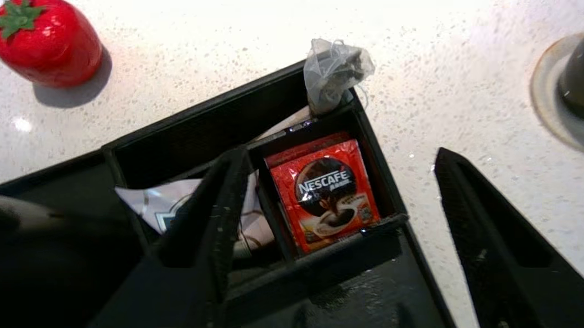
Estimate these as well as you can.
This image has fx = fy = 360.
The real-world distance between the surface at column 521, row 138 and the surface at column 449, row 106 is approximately 0.067 meters.
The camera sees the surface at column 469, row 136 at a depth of 0.305 meters.
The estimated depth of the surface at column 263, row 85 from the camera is 0.234 meters.
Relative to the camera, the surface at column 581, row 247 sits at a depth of 0.270 meters.
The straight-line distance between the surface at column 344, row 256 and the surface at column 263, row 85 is 0.143 meters.
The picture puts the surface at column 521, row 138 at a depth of 0.300 meters.
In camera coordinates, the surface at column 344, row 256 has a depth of 0.278 meters.
